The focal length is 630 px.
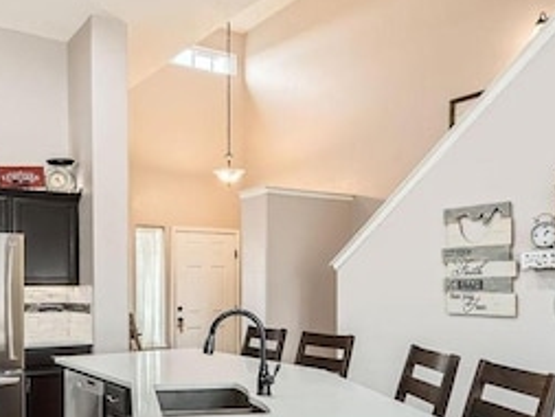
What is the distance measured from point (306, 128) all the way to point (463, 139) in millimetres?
4305

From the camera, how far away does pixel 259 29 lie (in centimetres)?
947

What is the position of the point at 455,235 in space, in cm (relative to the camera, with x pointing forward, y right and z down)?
(423, 112, 21)

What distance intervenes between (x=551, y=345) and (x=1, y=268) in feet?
12.1

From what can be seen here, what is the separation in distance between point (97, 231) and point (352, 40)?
4.36 meters

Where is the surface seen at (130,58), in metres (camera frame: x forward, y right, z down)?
(6.41, -1.48, -1.44)

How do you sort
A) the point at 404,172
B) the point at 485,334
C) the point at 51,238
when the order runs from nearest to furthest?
the point at 485,334, the point at 51,238, the point at 404,172

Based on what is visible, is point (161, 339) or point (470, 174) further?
point (161, 339)

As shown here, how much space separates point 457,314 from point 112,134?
3.15m

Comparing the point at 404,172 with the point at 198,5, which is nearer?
the point at 198,5

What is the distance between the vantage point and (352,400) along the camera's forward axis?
233 cm

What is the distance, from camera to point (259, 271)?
6.84 m

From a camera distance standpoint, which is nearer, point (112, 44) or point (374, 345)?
point (374, 345)

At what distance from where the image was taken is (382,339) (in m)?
4.58

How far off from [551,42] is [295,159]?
15.9 feet

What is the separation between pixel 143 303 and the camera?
305 inches

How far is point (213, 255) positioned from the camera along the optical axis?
27.7 feet

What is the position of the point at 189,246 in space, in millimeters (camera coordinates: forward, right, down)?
(8210, -1176, 532)

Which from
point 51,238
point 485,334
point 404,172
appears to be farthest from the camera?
point 404,172

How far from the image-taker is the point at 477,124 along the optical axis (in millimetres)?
4236

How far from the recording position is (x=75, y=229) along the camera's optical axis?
539cm

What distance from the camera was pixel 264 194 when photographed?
6948 mm

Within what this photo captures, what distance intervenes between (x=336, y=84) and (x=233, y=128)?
1673 millimetres
